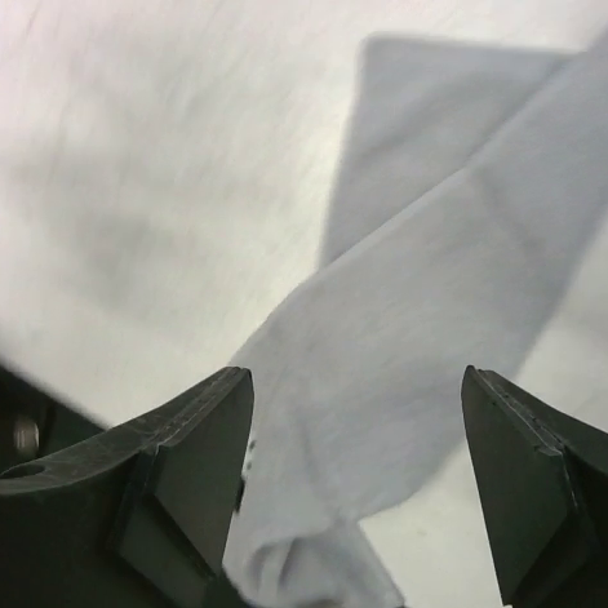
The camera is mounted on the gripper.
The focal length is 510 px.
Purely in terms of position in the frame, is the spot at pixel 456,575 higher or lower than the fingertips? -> lower
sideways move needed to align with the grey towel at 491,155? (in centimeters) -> 8.2 to the right
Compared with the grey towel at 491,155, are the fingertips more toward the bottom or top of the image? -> bottom
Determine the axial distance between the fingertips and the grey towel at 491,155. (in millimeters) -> 180
